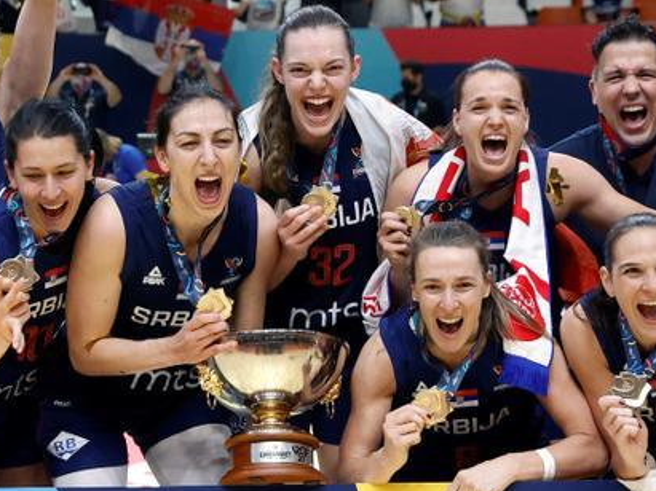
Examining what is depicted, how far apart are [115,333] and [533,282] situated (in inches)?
45.0

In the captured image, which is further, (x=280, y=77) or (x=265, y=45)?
(x=265, y=45)

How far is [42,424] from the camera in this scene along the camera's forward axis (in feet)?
16.9

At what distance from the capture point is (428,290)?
4.67 m

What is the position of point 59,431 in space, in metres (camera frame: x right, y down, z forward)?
(-0.75, 0.52, 5.10)

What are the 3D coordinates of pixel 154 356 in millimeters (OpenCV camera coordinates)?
(-451, 288, 4761)

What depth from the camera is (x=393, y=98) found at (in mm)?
12843

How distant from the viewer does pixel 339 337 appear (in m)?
5.38

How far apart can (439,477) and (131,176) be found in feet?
11.1

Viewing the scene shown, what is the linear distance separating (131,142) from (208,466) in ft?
25.7

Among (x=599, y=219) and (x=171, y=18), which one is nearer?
(x=599, y=219)

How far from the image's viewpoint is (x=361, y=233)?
5456 mm

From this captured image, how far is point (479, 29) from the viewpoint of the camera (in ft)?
43.0

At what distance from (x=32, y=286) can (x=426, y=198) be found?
115cm

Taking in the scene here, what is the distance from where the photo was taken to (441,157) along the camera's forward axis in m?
5.39

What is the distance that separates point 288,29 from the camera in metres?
5.50

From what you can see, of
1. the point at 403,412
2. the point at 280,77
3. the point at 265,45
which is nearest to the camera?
the point at 403,412

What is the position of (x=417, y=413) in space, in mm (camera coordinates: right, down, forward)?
(213, 402, 4416)

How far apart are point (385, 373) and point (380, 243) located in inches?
20.7

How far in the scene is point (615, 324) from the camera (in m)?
4.85

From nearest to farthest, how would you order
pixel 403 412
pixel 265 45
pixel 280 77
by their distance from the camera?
pixel 403 412
pixel 280 77
pixel 265 45

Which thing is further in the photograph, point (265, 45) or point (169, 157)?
point (265, 45)

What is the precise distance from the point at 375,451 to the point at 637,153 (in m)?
1.52
